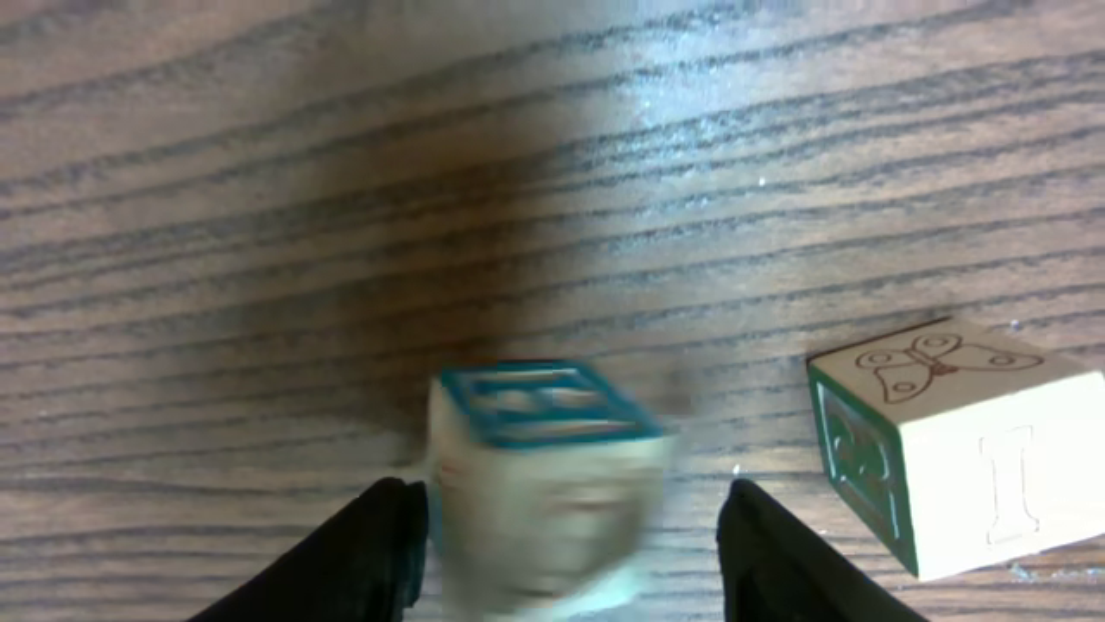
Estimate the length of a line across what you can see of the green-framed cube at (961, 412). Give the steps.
Actual size ≈ 4.2 cm
Edge pixels: (939, 322), (999, 562)
Size in the image = √((999 − 939)² + (562 − 322)²) = 247 px
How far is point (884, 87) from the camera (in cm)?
9.8
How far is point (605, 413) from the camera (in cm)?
9.5
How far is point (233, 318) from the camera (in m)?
0.105
